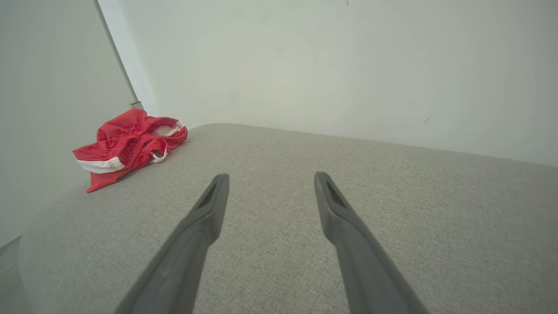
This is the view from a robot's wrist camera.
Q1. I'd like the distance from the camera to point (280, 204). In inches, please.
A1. The camera is 10.3 inches from point (280, 204).

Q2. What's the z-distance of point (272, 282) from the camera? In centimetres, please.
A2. The depth is 18.7 centimetres.

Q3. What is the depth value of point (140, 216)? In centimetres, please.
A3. Depth: 29.5 centimetres.

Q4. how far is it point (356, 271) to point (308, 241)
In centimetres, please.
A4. Roughly 15.0 centimetres in a straight line.

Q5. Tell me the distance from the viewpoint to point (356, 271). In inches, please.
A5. The camera is 2.6 inches from point (356, 271).

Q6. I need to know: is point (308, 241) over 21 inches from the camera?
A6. no

